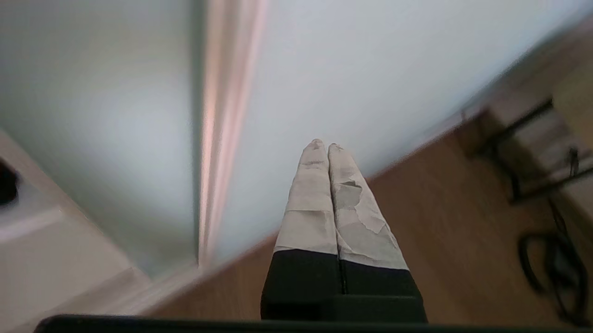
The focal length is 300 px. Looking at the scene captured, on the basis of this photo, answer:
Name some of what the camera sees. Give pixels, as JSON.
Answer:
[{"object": "vertical silver frame strip", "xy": [222, 138]}]

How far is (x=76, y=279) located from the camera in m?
0.690

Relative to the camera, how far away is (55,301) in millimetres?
690

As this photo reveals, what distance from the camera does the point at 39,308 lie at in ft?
2.227
